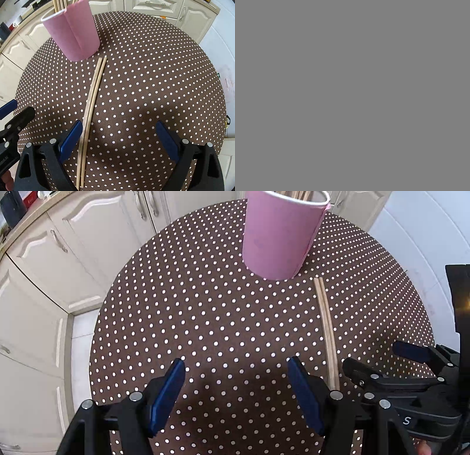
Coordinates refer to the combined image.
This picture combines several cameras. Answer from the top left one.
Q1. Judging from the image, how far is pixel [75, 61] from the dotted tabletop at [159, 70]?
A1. Roughly 142 mm in a straight line.

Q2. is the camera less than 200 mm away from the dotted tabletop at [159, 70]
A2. Yes.

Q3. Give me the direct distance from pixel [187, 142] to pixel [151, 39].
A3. approx 178 mm

